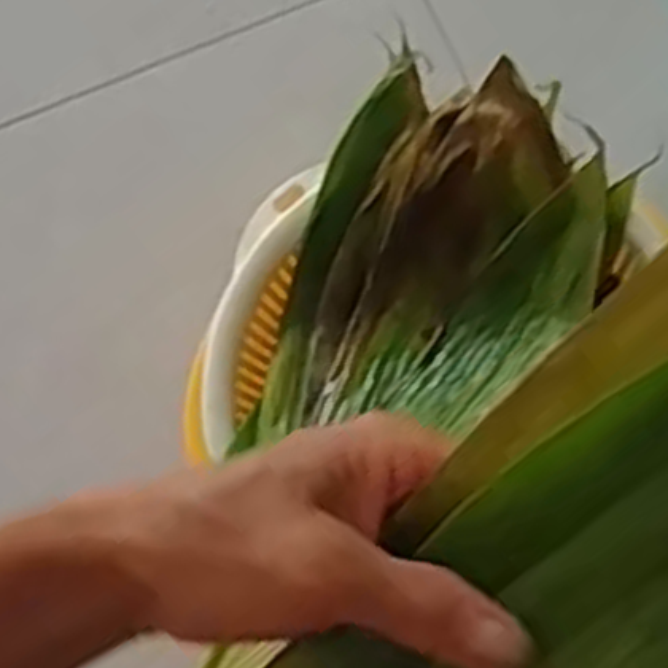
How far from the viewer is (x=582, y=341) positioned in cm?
28.2

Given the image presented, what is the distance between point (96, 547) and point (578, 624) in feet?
0.409

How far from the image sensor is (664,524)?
0.289 meters

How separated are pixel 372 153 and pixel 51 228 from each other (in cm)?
26.1

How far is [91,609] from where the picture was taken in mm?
327

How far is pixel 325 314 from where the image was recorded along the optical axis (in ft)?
2.245

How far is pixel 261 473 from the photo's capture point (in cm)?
31.4

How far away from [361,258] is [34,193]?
0.270 meters

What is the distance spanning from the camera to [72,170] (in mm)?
832

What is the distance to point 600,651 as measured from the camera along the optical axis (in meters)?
0.299

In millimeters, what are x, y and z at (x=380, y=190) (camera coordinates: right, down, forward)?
(27, -79, 674)

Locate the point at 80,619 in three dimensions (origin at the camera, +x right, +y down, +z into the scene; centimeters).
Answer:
(-6.6, 7.6, 32.9)

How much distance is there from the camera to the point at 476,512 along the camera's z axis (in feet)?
1.004

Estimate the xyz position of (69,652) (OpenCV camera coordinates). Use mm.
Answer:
(-71, 87, 339)

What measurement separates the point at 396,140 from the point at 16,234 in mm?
301

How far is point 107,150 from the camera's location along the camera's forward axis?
2.712 feet

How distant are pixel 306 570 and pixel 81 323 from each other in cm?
56.1

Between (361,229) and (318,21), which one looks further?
(318,21)

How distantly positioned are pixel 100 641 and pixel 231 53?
0.555 metres
